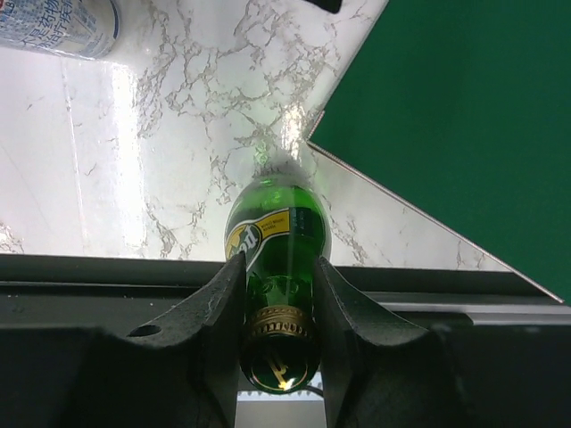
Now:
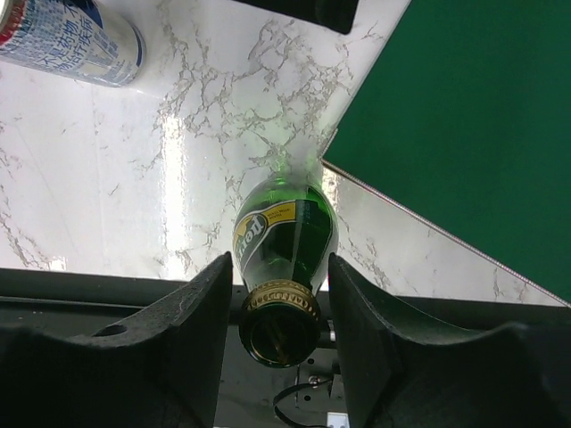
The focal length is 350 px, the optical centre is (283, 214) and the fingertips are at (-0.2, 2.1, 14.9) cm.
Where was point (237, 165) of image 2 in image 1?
[222, 145]
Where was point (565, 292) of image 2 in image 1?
[518, 263]
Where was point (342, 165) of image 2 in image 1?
[328, 148]
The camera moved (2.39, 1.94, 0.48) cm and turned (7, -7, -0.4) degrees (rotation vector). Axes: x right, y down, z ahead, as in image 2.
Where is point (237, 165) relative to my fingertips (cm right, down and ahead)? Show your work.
Same point in image 1: (222, 145)
Lens distortion: small
Without the rotation = (222, 145) rotated by (-7, 7, 0.4) degrees = (266, 189)
Parallax in x = 266 - 237 = 29 px
Pixels from centre = 266 - 283 = -17 px
Depth = (focal length × move right - pixels from centre × move ahead) / parallax = (350 × 2.39 - (-17) × 0.48) / 29 = (836.5 - (-8.16)) / 29 = 844.66 / 29 = 29.1 cm
Right of the camera = (x - centre x) × depth / focal length = (237 - 283) × 29.1 / 350 = -3.8 cm
Down from the camera = (y - centre y) × depth / focal length = (165 - 214) × 29.1 / 350 = -4.1 cm
From the fingertips = (right, down, depth) - fingertips = (-3.8, -4.1, 29.1) - (-0.2, 2.1, 14.9) = (-3.6, -6.2, 14.2) cm
Between the fingers? no
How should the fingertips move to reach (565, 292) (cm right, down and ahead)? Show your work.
Same point in image 1: (518, 263)
Lens distortion: small
Without the rotation = (518, 263) rotated by (-7, 7, 0.4) degrees = (593, 317)
Parallax in x = 593 - 565 = 28 px
Pixels from centre = 593 - 283 = 310 px
Depth = (focal length × move right - pixels from centre × move ahead) / parallax = (350 × 2.39 - 310 × 0.48) / 28 = (836.5 - 148.8) / 28 = 687.7 / 28 = 24.6 cm
Right of the camera ≈ 20.1 cm
Down from the camera ≈ 5.5 cm
From the fingertips = (right, down, depth) - fingertips = (20.1, 5.5, 24.6) - (-0.2, 2.1, 14.9) = (20.3, 3.4, 9.7) cm
Between the fingers? no
